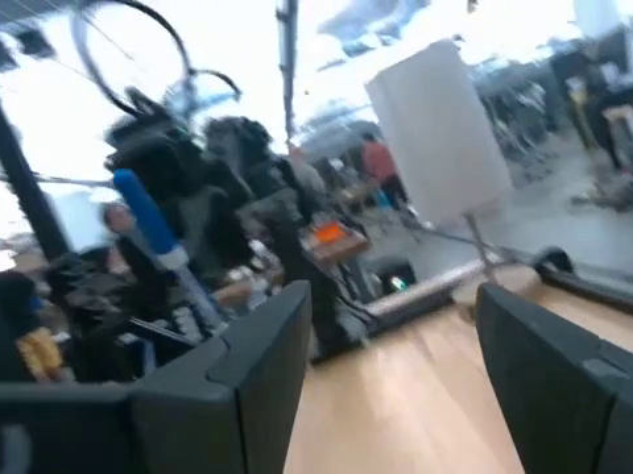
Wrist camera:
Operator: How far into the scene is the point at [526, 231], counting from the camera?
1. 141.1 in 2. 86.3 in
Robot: 1
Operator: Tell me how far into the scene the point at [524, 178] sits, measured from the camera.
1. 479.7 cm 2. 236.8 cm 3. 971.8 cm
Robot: 1
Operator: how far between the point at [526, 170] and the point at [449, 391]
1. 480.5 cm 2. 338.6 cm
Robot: 1
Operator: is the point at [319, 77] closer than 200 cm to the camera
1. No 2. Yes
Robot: 1
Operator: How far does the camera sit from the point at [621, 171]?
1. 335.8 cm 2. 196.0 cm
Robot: 1
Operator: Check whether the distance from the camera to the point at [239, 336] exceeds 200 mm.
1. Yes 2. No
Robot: 2
